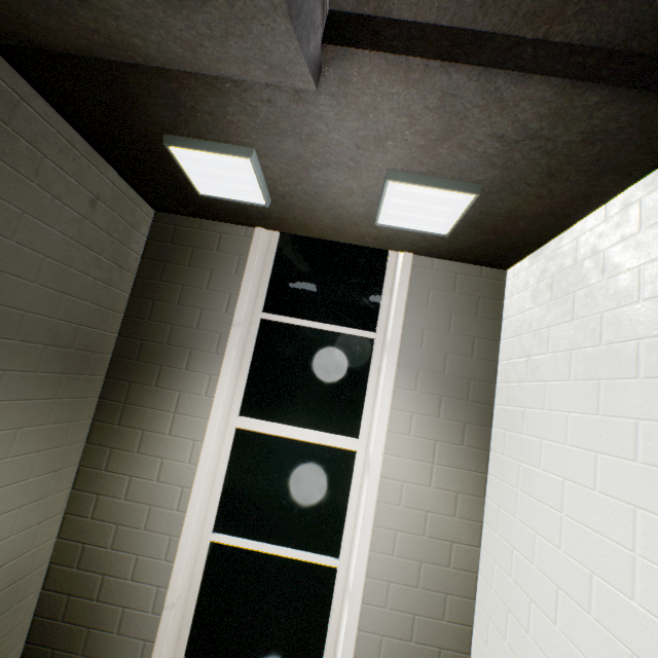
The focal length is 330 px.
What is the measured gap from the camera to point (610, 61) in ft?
3.82

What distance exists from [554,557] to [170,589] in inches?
95.2

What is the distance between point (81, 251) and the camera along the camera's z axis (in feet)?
7.04

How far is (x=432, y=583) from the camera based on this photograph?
90.6 inches

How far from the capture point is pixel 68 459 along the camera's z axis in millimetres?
2350

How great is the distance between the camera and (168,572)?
91.7 inches

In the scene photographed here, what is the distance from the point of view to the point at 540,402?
197cm

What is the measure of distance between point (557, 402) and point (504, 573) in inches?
44.4

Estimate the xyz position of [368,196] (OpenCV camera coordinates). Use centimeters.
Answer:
(25, -82, 205)

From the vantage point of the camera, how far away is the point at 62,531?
7.82ft

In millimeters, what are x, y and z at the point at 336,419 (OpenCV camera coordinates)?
(63, 743, 2686)

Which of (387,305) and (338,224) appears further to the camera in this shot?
(387,305)

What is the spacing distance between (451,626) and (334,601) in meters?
0.82

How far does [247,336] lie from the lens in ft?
9.09

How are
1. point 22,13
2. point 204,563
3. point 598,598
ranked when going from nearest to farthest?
point 22,13 < point 598,598 < point 204,563

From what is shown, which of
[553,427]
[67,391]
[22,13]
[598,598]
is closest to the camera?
[22,13]

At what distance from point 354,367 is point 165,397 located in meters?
1.51

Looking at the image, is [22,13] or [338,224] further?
[338,224]

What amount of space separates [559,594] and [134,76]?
3.11m

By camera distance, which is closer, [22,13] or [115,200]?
[22,13]

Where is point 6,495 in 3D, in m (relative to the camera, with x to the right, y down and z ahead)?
(-1.89, 0.97, 1.93)

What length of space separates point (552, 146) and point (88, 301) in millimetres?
2837

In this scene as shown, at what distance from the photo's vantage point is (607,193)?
65.1 inches
